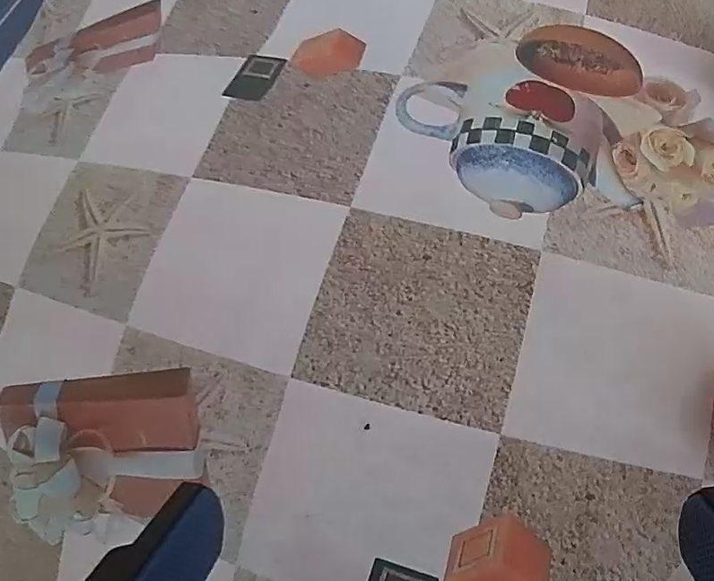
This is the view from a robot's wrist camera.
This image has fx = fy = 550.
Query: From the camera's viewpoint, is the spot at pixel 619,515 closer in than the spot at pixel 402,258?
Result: Yes
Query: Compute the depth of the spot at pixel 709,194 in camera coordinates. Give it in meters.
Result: 0.169 metres
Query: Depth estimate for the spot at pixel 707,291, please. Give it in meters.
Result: 0.158 metres
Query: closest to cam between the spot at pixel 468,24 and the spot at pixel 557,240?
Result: The spot at pixel 557,240
